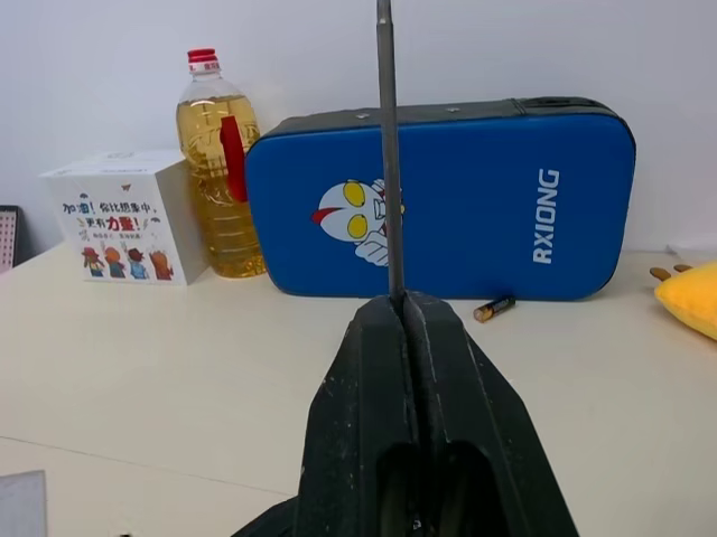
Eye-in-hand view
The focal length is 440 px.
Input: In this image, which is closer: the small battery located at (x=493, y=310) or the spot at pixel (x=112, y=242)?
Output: The small battery located at (x=493, y=310) is closer to the camera.
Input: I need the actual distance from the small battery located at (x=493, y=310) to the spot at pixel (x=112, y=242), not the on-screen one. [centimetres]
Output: Looks like 46.8cm.
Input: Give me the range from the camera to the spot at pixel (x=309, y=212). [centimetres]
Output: It's roughly 45.6cm from the lens.
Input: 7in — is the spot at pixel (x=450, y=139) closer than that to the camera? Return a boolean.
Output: False
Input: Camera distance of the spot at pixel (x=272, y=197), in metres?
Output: Estimated at 0.456m.
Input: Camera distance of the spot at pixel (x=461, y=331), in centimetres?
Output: It's about 7.6cm away.
